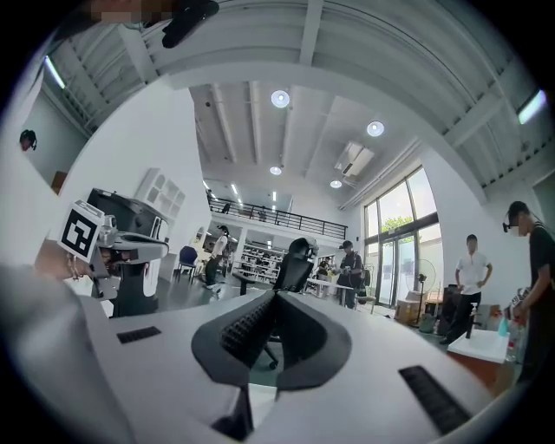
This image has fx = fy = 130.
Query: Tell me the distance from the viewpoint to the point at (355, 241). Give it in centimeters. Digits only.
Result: 611.6
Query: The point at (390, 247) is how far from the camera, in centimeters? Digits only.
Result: 413.0
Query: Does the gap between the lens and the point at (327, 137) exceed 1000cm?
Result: No.
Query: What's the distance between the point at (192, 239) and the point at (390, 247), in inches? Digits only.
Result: 273.2
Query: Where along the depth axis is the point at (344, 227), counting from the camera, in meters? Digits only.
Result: 7.076
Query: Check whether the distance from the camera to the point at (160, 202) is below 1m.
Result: No.
